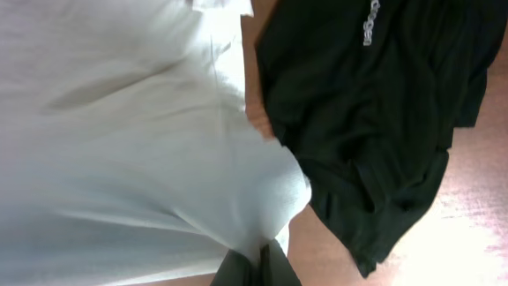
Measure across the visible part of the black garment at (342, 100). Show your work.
Real size ≈ 21.8 cm
Edges: (260, 73), (451, 136)
Size in pixels = √((451 - 260)² + (136 - 73)²) = 201 px
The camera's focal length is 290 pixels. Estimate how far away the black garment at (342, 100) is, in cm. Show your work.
Depth = focal length × real size / size in pixels = 290 × 21.8 / 201 = 31.5 cm
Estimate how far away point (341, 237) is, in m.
0.351
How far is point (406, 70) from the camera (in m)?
0.287
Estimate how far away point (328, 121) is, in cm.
31.4
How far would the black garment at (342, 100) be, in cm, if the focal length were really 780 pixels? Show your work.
Depth = focal length × real size / size in pixels = 780 × 21.8 / 201 = 84.6 cm
